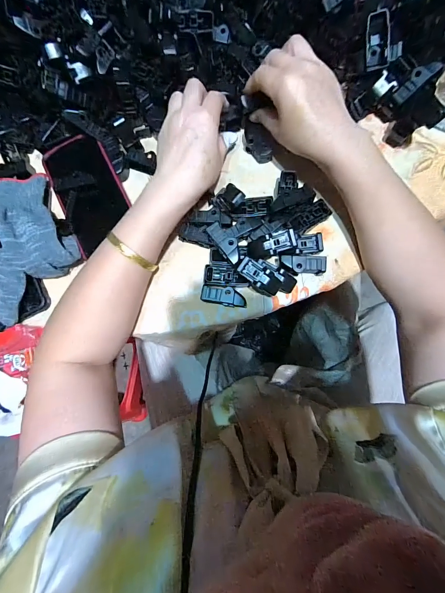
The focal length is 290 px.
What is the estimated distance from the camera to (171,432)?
0.268 m

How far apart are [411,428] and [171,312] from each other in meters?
0.249

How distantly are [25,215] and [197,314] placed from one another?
223 mm

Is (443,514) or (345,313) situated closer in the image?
(443,514)

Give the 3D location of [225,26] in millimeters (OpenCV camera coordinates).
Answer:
(4, -306, 329)

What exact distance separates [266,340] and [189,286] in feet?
2.205

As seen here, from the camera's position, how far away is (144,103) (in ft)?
1.115

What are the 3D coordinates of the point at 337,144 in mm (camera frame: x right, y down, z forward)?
(108, -142, 271)

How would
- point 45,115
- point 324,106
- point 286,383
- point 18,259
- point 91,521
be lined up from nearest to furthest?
point 91,521
point 324,106
point 18,259
point 45,115
point 286,383

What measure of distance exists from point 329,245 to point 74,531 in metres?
0.329

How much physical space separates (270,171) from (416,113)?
16.0 cm

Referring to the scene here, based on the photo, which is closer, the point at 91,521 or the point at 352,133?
the point at 91,521

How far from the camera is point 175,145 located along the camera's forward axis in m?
0.280

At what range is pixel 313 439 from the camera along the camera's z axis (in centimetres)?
29.3

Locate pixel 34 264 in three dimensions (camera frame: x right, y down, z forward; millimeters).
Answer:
(-205, -35, 316)

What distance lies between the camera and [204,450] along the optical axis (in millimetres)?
301

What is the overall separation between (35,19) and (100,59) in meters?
0.080

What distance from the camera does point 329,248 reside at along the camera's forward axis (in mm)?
328

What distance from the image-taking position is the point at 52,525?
0.570ft

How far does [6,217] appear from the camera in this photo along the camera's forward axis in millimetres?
324

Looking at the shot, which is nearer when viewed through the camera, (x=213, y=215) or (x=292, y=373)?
(x=213, y=215)

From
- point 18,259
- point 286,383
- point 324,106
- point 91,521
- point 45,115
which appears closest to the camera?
point 91,521

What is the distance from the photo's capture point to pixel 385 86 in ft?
1.018
